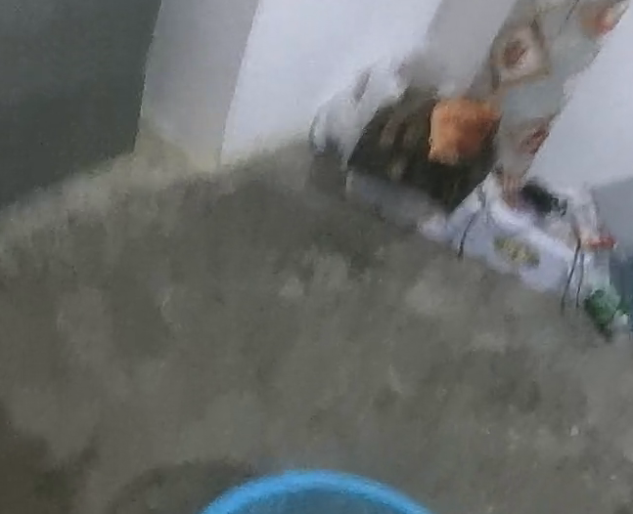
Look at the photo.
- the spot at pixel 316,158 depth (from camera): 1262 mm
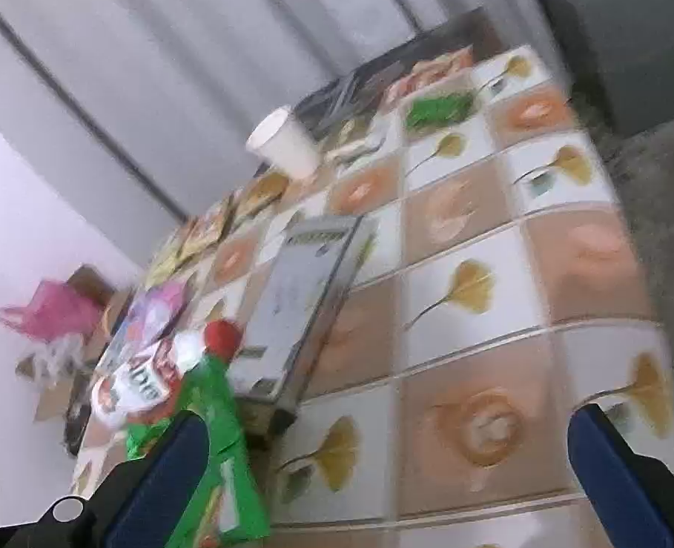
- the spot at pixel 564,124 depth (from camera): 361 mm
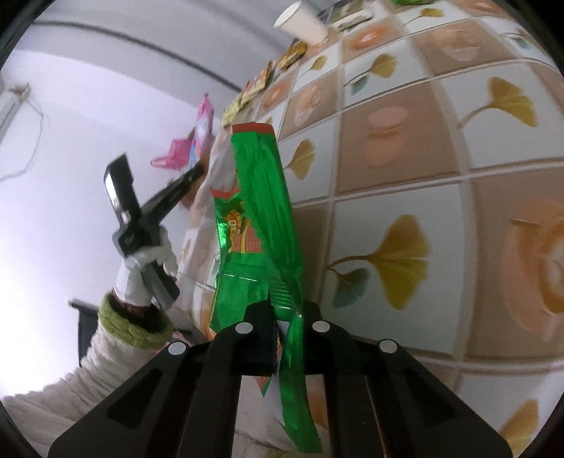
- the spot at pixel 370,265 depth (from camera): 121 mm
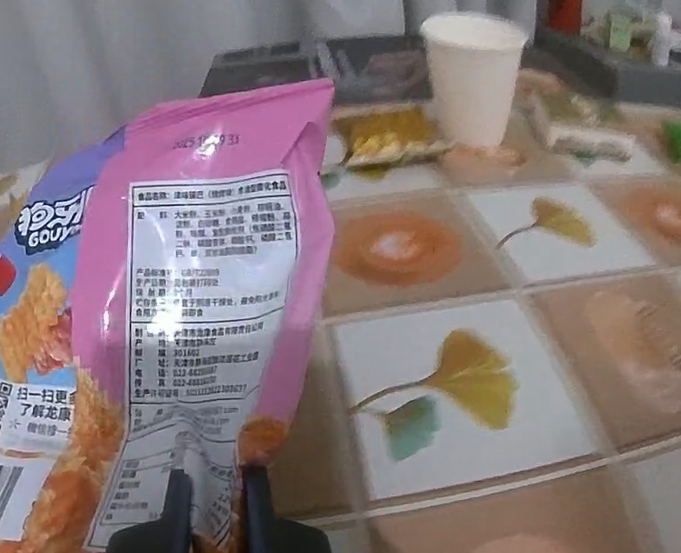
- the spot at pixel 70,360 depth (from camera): 147 mm
